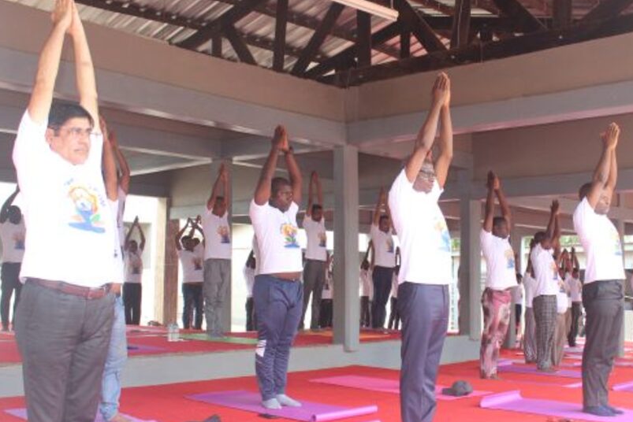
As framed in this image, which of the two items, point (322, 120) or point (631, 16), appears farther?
point (322, 120)

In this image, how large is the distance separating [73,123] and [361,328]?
34.9 feet

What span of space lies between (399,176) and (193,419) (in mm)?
2436

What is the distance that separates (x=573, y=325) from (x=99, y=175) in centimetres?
1196

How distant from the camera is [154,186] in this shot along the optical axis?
576 inches

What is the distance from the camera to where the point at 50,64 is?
2.69 metres

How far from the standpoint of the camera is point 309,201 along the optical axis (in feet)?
31.1

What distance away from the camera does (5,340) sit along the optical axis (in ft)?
29.3

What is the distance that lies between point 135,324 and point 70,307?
9949 millimetres

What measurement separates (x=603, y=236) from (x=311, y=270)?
5.84m

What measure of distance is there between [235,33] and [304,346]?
190 inches

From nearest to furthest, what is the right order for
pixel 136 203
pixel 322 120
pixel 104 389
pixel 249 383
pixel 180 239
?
pixel 104 389 → pixel 249 383 → pixel 322 120 → pixel 180 239 → pixel 136 203

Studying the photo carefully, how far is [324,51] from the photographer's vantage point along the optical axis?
12765 mm

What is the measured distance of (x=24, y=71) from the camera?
666 centimetres

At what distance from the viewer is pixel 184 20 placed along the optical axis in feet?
36.9

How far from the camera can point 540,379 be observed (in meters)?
7.94

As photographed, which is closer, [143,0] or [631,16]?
[631,16]

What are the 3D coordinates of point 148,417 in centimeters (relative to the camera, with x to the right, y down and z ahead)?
(-121, 150, 544)

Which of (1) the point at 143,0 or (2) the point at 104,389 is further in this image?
(1) the point at 143,0

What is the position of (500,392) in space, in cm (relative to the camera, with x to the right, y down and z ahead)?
(164, 163, 654)

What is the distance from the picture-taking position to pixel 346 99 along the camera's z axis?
9314 mm

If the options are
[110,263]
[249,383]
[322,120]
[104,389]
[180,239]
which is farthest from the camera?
[180,239]

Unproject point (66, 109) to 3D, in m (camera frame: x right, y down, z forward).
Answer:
(-0.93, -0.38, 2.87)
